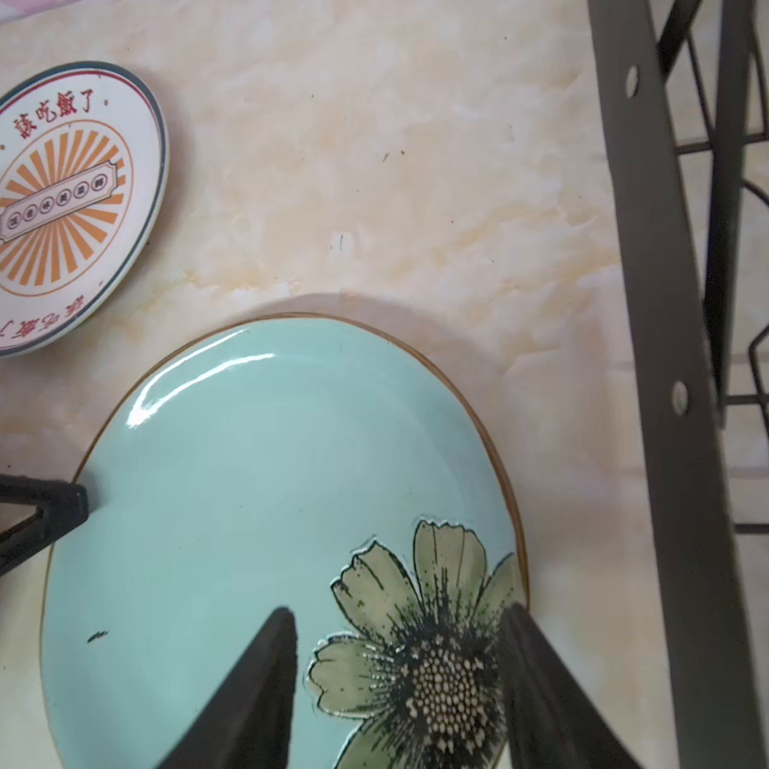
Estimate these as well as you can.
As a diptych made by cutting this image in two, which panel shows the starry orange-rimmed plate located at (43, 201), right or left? left
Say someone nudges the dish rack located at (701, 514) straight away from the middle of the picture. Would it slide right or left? right
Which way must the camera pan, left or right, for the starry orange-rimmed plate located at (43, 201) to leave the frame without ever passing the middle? right
